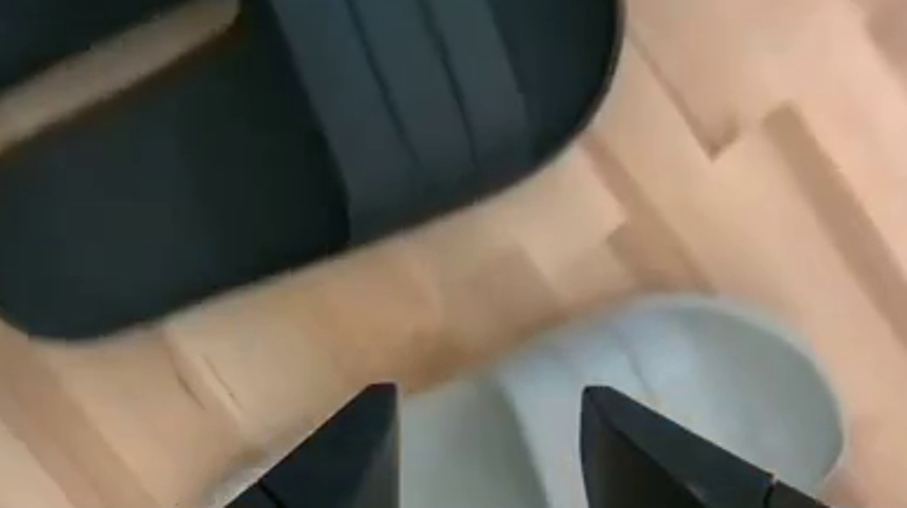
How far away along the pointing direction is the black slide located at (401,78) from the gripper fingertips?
Looks like 16.6 cm.
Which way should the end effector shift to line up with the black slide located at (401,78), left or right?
From what I can see, left.
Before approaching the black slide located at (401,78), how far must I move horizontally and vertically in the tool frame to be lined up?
It's 2.3 cm to the left and 3.2 cm up.
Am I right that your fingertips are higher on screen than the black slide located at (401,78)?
No.
